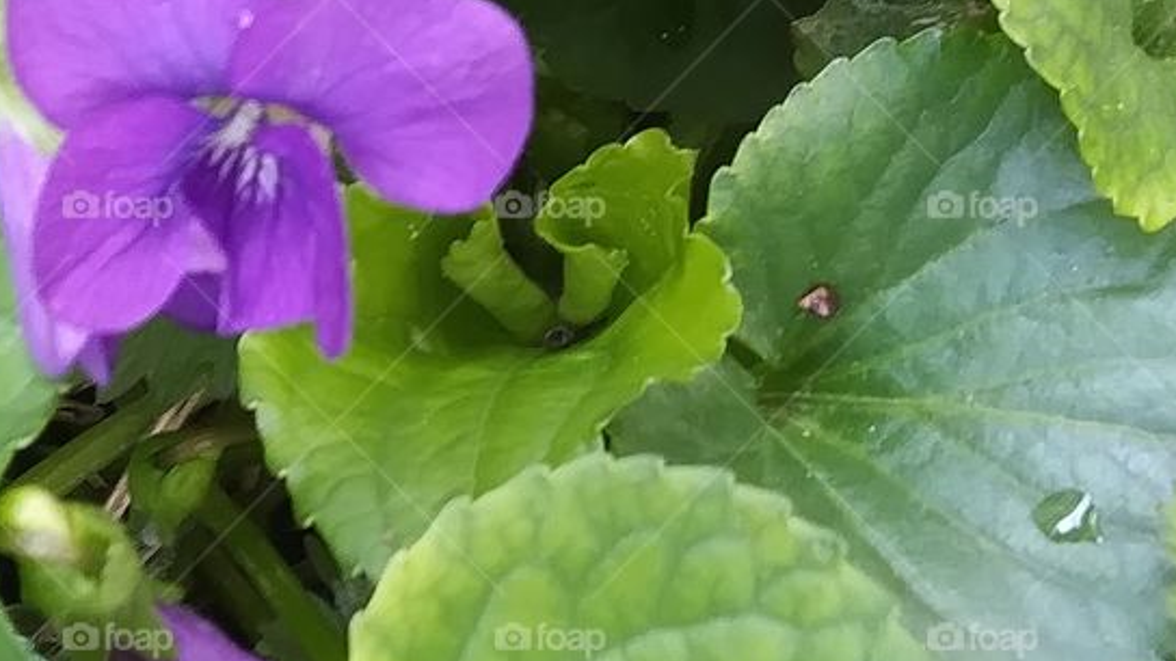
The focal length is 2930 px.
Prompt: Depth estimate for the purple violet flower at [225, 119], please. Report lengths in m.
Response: Looks like 0.125 metres.

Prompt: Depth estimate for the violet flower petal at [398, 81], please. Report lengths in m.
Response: Looks like 0.120 metres.

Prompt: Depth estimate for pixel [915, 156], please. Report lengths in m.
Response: Looks like 0.139 metres.

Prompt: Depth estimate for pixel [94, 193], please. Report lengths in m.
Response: Looks like 0.120 metres.

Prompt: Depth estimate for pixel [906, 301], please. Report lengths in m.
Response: Looks like 0.140 metres.

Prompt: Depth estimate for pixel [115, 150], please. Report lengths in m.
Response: Looks like 0.121 metres.

